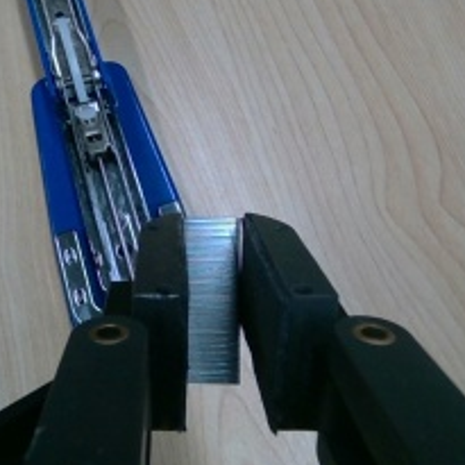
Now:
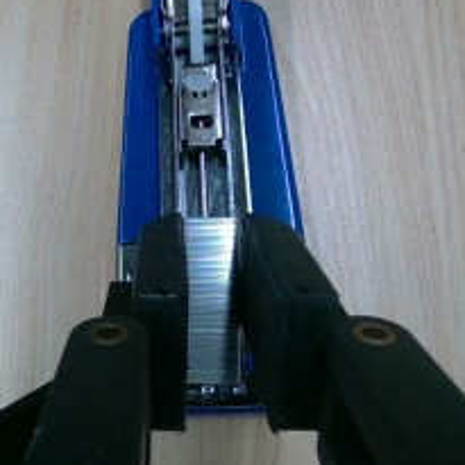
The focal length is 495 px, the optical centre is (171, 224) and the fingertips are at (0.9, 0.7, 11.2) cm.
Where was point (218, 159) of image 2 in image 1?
[112, 162]
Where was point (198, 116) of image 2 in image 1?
[92, 135]
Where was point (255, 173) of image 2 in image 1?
[138, 167]
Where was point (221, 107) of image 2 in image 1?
[106, 127]
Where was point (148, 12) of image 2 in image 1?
[42, 80]
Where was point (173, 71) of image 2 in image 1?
[68, 112]
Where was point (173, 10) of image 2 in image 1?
[60, 72]
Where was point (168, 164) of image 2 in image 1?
[78, 172]
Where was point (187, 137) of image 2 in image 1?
[87, 149]
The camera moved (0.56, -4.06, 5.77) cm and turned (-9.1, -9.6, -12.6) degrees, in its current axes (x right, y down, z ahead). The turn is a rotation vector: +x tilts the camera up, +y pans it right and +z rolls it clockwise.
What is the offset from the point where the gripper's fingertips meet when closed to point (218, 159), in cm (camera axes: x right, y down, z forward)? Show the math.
Same point in image 1: (112, 162)
Lens distortion: small
Without the rotation = (112, 162) rotated by (9.1, 9.6, 12.6) degrees = (218, 78)
Shift in y = 78 - 159 = -81 px
Pixels from centre = 78 - 224 = -146 px
Depth = (focal length × move down - pixels from centre × move ahead) / shift = (495 × (-4.06) - (-146) × 5.77) / (-81) = (-2009.7 - (-842.42)) / (-81) = -1167.28 / (-81) = 14.4 cm
Right of the camera = (x - centre x) × depth / focal length = (218 - 171) × 14.4 / 495 = 1.4 cm
Down from the camera = (y - centre y) × depth / focal length = (159 - 224) × 14.4 / 495 = -1.9 cm
Offset = (right, down, depth) - fingertips = (1.4, -1.9, 14.4) - (0.9, 0.7, 11.2) = (0.5, -2.6, 3.2) cm
Is that point where the fingertips would close? no
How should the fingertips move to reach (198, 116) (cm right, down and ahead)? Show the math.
Same point in image 1: (92, 135)
Lens distortion: small
Without the rotation = (92, 135) rotated by (9.1, 9.6, 12.6) degrees = (204, 46)
Shift in y = 46 - 116 = -70 px
Pixels from centre = 46 - 224 = -178 px
Depth = (focal length × move down - pixels from centre × move ahead) / shift = (495 × (-4.06) - (-178) × 5.77) / (-70) = (-2009.7 - (-1027.06)) / (-70) = -982.64 / (-70) = 14.0 cm
Right of the camera = (x - centre x) × depth / focal length = (198 - 171) × 14.0 / 495 = 0.8 cm
Down from the camera = (y - centre y) × depth / focal length = (116 - 224) × 14.0 / 495 = -3.1 cm
Offset = (right, down, depth) - fingertips = (0.8, -3.1, 14.0) - (0.9, 0.7, 11.2) = (-0.1, -3.8, 2.8) cm
Is that point where the fingertips would close? no
